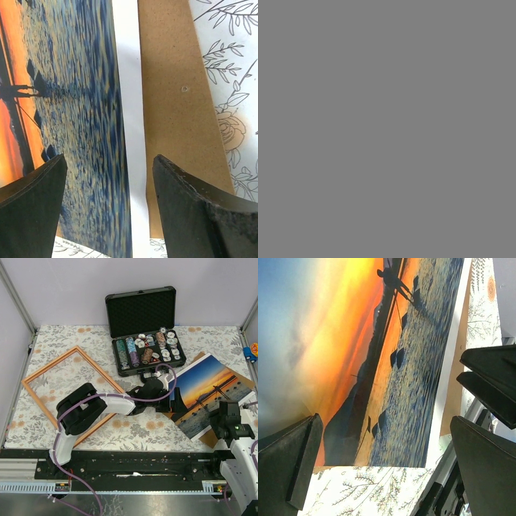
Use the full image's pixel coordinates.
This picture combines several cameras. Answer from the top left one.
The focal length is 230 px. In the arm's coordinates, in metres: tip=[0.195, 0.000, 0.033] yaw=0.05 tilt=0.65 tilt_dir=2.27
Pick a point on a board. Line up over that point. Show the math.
Board: at (173, 97)
Going straight down, the gripper lands at: (123, 145)
Error right in the image ≈ 0.032 m
Error up in the image ≈ 0.038 m
Image right, in the arm's axes = (cos(yaw), sin(yaw)) = (cos(0.05), sin(0.05)) = (0.999, 0.050)
Image up, in the arm's axes = (-sin(yaw), cos(yaw)) = (-0.050, 0.999)
Move = error right × image right + error up × image up = 0.032 × (0.999, 0.050) + 0.038 × (-0.050, 0.999) = (0.030, 0.040) m
Target = tip + move = (0.195, 0.000) + (0.030, 0.040) = (0.225, 0.040) m
Length of the move = √(0.030² + 0.040²) = 0.050 m
Lined up before moving (within 0.02 m)? 0.050 ≥ 0.02, so no
